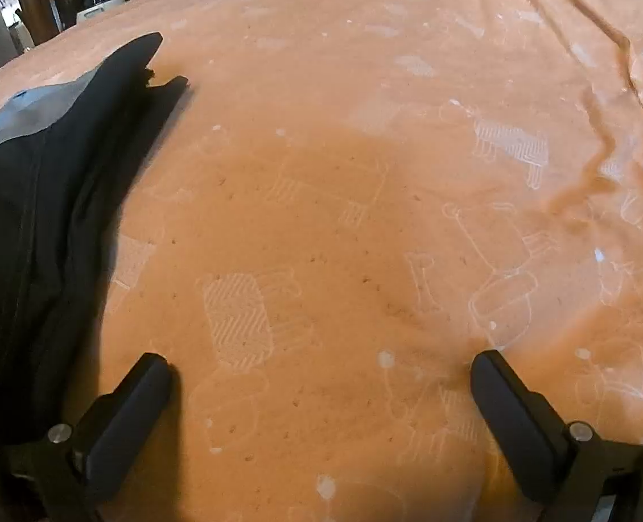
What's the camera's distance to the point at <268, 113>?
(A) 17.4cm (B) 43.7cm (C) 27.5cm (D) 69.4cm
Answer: (A)
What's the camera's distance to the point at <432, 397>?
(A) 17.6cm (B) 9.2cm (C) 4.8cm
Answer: (B)
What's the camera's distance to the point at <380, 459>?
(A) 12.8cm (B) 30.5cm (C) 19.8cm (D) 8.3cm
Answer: (D)
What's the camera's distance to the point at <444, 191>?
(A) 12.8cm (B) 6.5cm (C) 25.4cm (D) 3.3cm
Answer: (A)
